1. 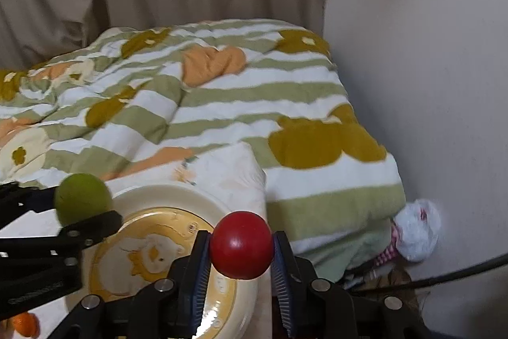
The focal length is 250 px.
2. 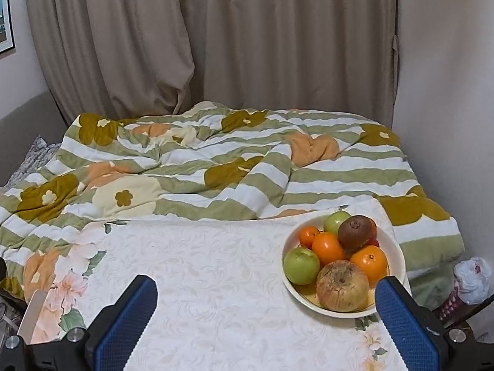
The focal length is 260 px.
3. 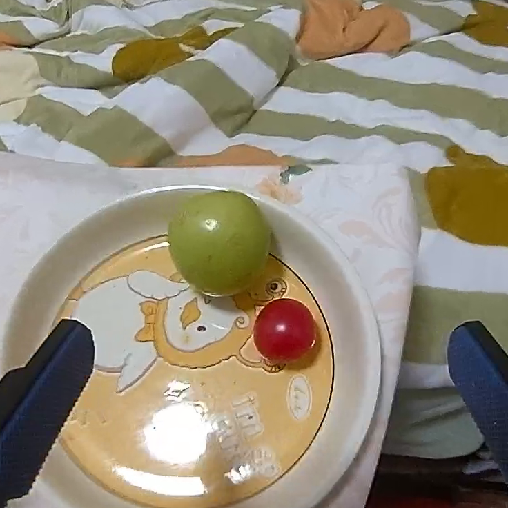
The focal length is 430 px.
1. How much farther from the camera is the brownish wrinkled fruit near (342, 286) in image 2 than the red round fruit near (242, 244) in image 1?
20.5 centimeters.
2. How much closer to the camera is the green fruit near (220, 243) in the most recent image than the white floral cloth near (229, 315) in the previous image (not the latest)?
14.9 centimeters.
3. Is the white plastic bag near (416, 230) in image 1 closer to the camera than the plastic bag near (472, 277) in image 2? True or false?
True.
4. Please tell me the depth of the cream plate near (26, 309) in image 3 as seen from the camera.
21.0 centimeters.
